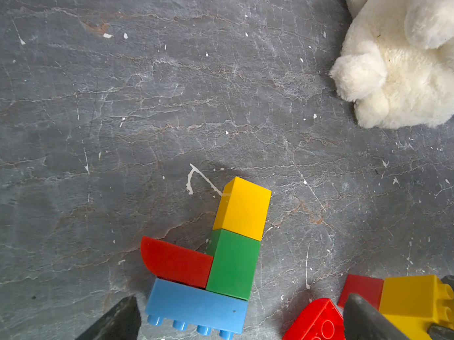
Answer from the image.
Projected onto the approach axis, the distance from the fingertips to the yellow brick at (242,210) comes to 0.077 m.
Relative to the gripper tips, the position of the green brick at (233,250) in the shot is higher.
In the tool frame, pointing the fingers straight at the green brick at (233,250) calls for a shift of 0.005 m to the left and 0.020 m down.
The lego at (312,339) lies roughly 0.114 m from the fingertips.
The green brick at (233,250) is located 0.062 m from the end effector's fingertips.
